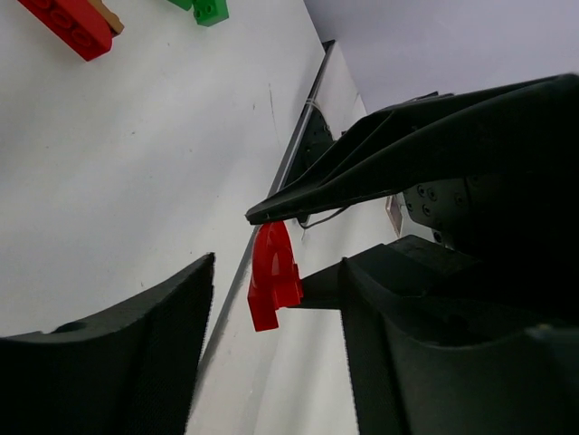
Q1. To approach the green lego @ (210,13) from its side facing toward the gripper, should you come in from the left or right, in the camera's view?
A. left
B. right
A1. B

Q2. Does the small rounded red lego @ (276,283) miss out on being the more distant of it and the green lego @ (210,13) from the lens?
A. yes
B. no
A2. A

